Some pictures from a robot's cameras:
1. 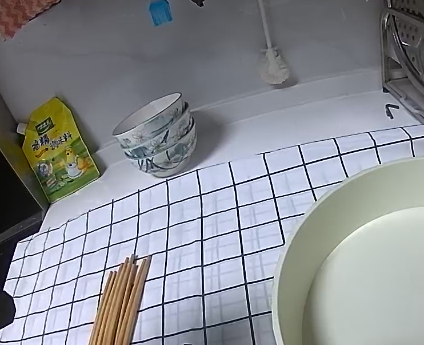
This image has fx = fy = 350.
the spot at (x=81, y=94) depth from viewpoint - 0.598 meters
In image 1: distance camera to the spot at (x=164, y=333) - 0.329 meters
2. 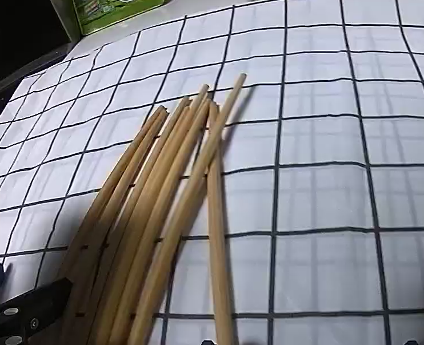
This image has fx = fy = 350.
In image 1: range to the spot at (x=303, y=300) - 0.269 meters
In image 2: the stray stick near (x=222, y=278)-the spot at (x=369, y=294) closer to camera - the spot at (x=369, y=294)
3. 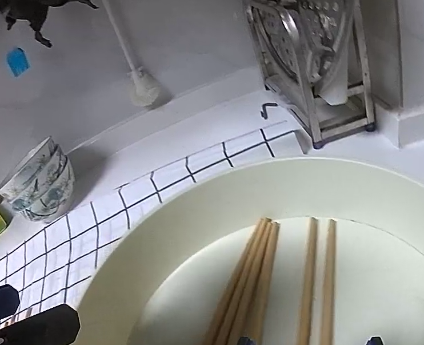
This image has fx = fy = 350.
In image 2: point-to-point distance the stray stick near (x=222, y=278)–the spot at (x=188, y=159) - 0.079 meters
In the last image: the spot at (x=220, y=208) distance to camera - 0.292 meters
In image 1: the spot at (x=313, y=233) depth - 0.281 meters
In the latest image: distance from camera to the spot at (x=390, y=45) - 0.311 meters
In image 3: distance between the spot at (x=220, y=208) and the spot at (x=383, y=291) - 0.146 meters
